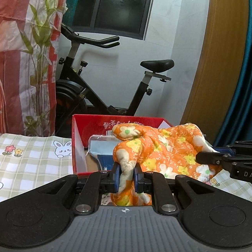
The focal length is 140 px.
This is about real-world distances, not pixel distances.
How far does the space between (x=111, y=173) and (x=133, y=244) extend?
0.237 feet

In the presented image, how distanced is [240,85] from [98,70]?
1.143m

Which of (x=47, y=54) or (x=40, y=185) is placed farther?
(x=47, y=54)

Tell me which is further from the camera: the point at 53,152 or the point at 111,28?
the point at 111,28

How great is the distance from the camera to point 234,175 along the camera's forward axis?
132mm

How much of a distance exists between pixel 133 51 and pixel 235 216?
1352mm

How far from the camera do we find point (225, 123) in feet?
2.653

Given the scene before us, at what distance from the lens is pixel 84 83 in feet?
3.356

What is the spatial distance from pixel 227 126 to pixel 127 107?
92.5cm

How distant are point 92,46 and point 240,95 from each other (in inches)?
49.04

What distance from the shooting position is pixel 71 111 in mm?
1074

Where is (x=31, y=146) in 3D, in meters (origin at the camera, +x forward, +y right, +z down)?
(0.417, -0.324, 0.067)

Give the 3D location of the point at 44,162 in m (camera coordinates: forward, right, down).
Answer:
(0.372, -0.242, 0.106)

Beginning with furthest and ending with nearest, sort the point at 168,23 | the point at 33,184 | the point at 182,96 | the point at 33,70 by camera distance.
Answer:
the point at 168,23, the point at 182,96, the point at 33,70, the point at 33,184

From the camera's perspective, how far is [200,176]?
0.183 m

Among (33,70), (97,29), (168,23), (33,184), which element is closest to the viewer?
(33,184)

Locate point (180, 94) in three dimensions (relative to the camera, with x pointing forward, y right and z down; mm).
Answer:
(1018, 403, -236)

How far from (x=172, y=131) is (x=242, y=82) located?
846 mm

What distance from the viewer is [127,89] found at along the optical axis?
1340 mm

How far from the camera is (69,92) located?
1.014m

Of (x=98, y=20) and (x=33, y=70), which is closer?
(x=33, y=70)

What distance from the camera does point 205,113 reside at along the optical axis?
811mm

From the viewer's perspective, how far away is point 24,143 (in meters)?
0.420
